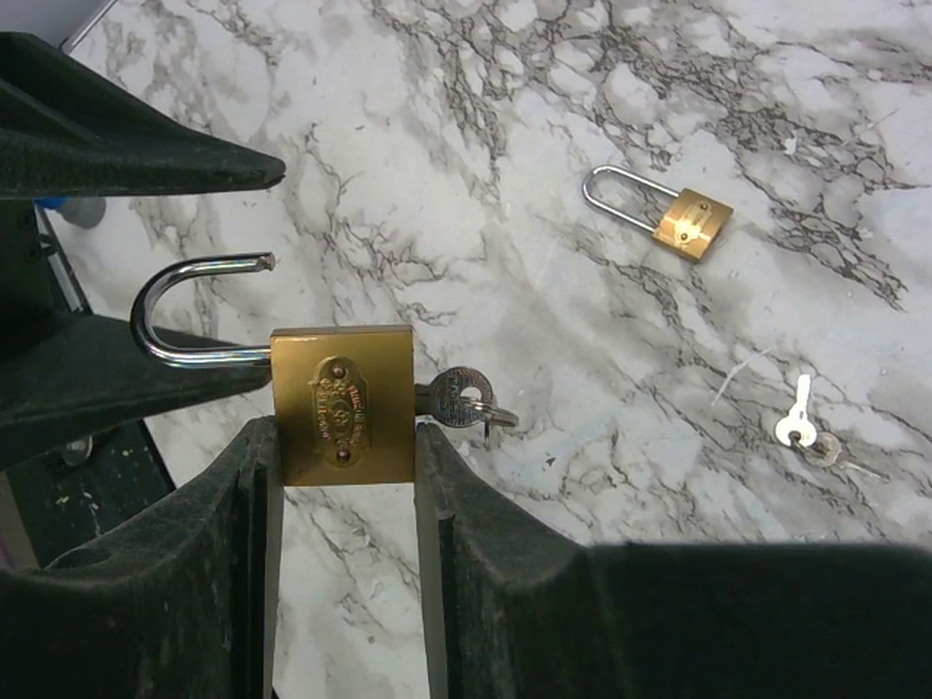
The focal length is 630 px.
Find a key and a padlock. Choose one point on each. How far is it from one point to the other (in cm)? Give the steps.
Key: pixel (792, 425), depth ≈ 28.7 cm
Padlock: pixel (698, 214), depth ≈ 30.8 cm
Gap in the image plane ≈ 10.7 cm
Depth gap = 30.8 − 28.7 = 2.1 cm
Distance = √(gap in the image plane² + depth gap²) = √(10.7² + 2.1²) = 10.9 cm
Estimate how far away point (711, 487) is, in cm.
29.7
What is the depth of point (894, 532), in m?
0.267
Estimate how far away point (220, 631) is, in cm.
8.7
